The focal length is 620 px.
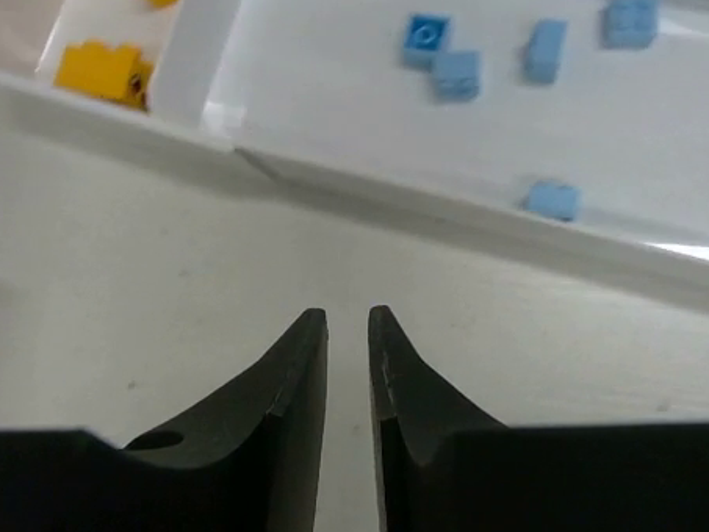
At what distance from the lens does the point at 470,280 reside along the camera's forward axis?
0.22m

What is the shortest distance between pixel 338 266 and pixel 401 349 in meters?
0.13

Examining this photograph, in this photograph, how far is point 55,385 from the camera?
259 mm

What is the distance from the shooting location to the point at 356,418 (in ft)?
0.75

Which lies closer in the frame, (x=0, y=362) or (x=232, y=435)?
(x=232, y=435)

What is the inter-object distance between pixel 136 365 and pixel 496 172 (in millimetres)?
160

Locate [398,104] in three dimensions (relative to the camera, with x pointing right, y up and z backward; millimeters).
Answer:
(17, 63, -236)

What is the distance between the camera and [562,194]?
20.2 cm

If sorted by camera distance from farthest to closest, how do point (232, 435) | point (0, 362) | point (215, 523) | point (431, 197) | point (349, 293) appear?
point (0, 362)
point (349, 293)
point (431, 197)
point (232, 435)
point (215, 523)

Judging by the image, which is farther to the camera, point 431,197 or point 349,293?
point 349,293

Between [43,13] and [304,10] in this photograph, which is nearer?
[304,10]

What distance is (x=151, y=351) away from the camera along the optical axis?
0.25 meters

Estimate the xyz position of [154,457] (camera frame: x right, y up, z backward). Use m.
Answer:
(-0.022, -0.021, -0.068)

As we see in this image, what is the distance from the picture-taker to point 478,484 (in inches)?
1.27

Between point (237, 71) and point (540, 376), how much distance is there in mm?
169

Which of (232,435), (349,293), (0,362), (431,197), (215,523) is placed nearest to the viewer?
(215,523)

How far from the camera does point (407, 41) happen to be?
22.8 centimetres

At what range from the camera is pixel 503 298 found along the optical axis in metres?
0.22

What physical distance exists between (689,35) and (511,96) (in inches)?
2.60

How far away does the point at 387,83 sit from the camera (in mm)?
238

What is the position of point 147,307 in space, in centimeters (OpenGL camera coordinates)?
(-8.4, -1.7, -25.3)

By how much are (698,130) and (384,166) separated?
112mm

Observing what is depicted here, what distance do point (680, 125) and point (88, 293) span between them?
0.24 m
